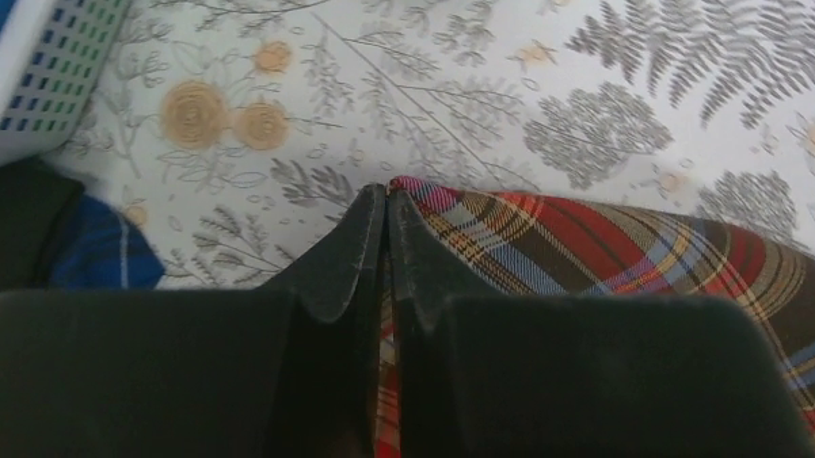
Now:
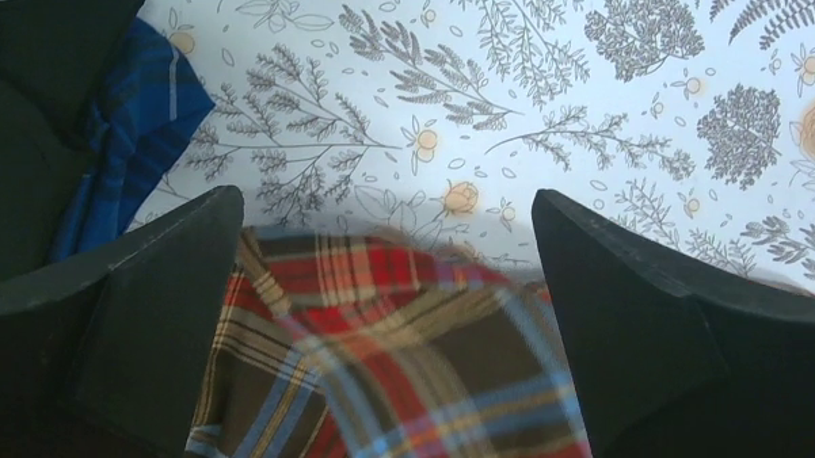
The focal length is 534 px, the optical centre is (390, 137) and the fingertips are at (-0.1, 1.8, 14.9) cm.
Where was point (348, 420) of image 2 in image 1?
out of view
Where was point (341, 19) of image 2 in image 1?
[272, 172]
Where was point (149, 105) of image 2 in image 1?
[101, 278]
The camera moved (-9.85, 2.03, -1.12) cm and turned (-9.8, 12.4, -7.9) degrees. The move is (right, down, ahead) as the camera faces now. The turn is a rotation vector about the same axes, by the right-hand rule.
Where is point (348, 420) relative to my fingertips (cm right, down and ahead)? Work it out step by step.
Match in image 1: out of view, so can't triangulate
Depth ~ 26.0 cm
Right of the camera = (x - centre x) * depth / focal length = (348 - 390) * 26.0 / 534 = -2.0 cm
Down from the camera = (y - centre y) * depth / focal length = (420 - 137) * 26.0 / 534 = 13.8 cm
From the fingertips = (right, down, depth) - fingertips = (-2.0, 13.8, 26.0) - (-0.1, 1.8, 14.9) = (-1.9, 12.0, 11.1) cm
Would the fingertips close on that exact spot? no
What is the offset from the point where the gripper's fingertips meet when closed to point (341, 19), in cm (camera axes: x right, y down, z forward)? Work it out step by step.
Match in image 1: (272, 172)
Lens distortion: small
With the camera's turn undone = (272, 172) rotated by (9.8, -12.4, 7.9) degrees = (144, 53)
Shift in x = 144 - 341 = -197 px
Pixels from centre = 144 - 390 = -246 px
Depth = (focal length * move right - pixels from centre * move ahead) / shift = (534 * (-9.85) - (-246) * (-1.12)) / (-197) = (-5259.9 - 275.52) / (-197) = -5535.42 / (-197) = 28.1 cm
Right of the camera = (x - centre x) * depth / focal length = (341 - 390) * 28.1 / 534 = -2.6 cm
Down from the camera = (y - centre y) * depth / focal length = (19 - 137) * 28.1 / 534 = -6.2 cm
From the fingertips = (right, down, depth) - fingertips = (-2.6, -6.2, 28.1) - (-0.1, 1.8, 14.9) = (-2.5, -8.0, 13.2) cm
Would the fingertips close on that exact spot? no
